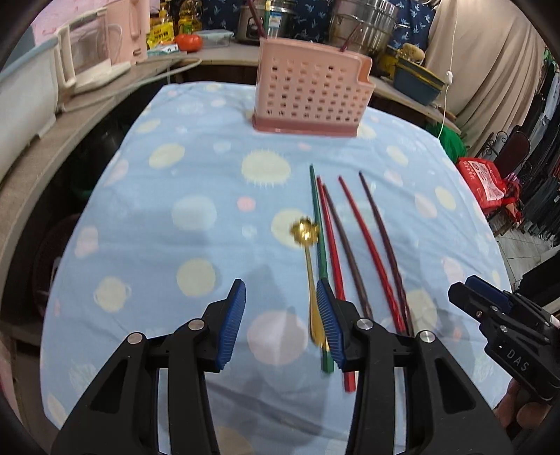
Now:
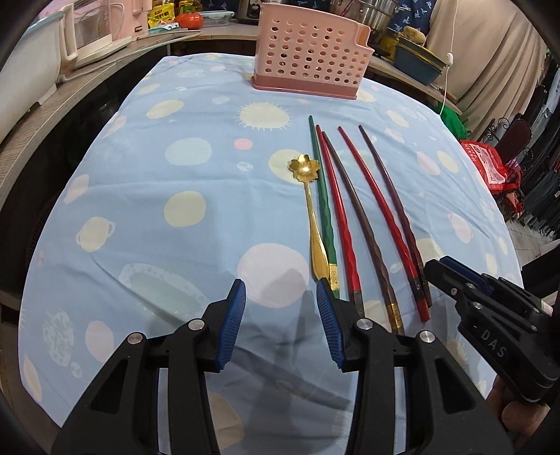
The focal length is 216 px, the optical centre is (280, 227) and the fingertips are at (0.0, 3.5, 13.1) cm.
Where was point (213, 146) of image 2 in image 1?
[217, 206]
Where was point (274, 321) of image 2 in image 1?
[278, 376]
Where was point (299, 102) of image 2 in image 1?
[299, 148]
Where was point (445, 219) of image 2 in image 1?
[437, 266]
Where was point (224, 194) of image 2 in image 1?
[231, 262]
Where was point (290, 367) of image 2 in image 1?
[292, 410]
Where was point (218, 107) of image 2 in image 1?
[219, 156]
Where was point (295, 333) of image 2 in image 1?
[295, 384]
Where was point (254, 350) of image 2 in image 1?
[263, 399]
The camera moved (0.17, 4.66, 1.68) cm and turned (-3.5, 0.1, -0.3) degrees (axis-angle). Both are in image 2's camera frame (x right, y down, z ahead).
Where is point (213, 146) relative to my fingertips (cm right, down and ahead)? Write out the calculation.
Match in image 1: (217, 206)
Lens distortion: too large to triangulate
Estimated depth ≈ 20.0 cm
Right of the camera ≈ -6.7 cm
Down from the camera ≈ -8.2 cm
Offset = (right, down, depth) - fingertips = (-6.7, -8.2, 20.0) - (0.0, 3.5, 13.1) = (-6.7, -11.7, 6.9) cm
If I closed now, would that point be between the fingertips? no
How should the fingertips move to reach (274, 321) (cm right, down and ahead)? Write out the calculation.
Match in image 1: (278, 376)
Lens distortion: too large to triangulate
Estimated depth ≈ 12.8 cm
Right of the camera ≈ -0.4 cm
Down from the camera ≈ 6.0 cm
Offset = (right, down, depth) - fingertips = (-0.4, 6.0, 12.8) - (0.0, 3.5, 13.1) = (-0.4, 2.5, -0.3) cm
If I closed now, would that point be between the fingertips? no
